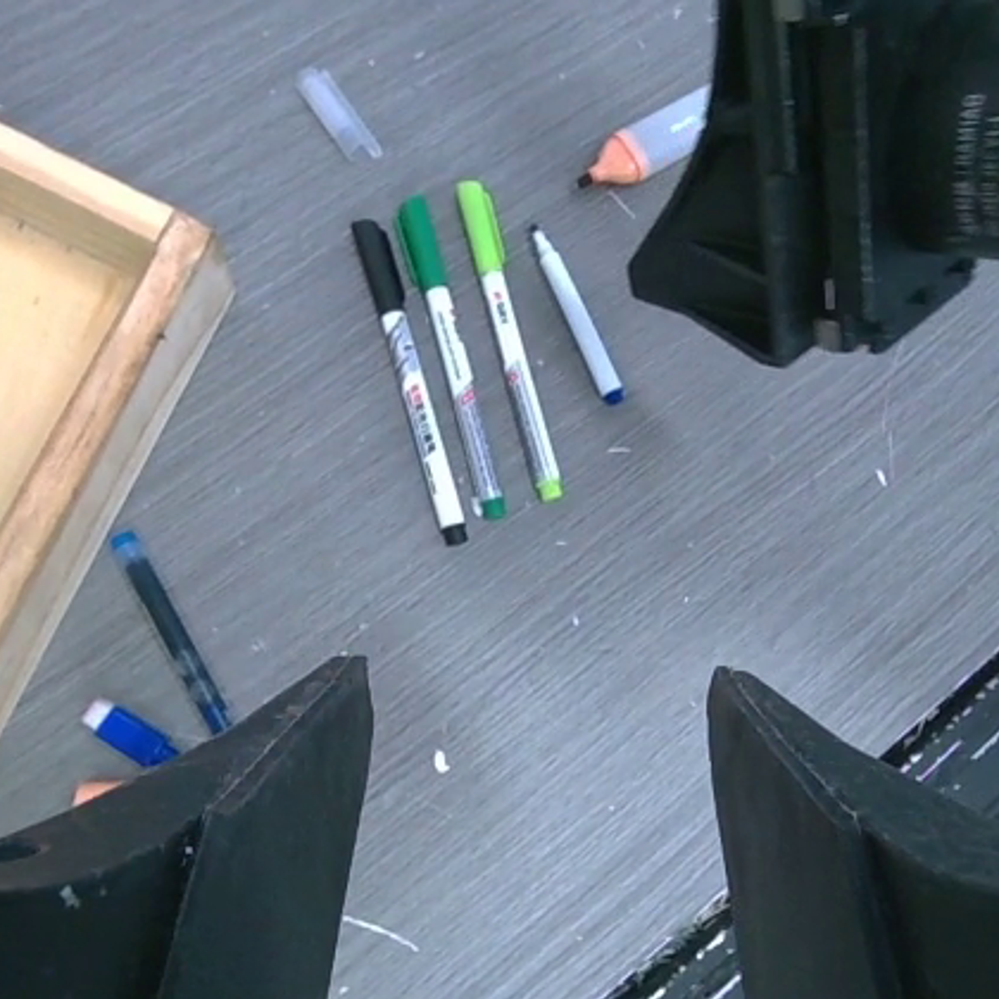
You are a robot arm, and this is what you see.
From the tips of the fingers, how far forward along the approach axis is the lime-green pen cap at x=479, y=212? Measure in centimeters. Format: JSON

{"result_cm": 28.9}

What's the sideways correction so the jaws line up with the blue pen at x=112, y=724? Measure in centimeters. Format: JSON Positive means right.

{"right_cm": -15.9}

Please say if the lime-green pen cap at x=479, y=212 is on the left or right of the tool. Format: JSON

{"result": "left"}

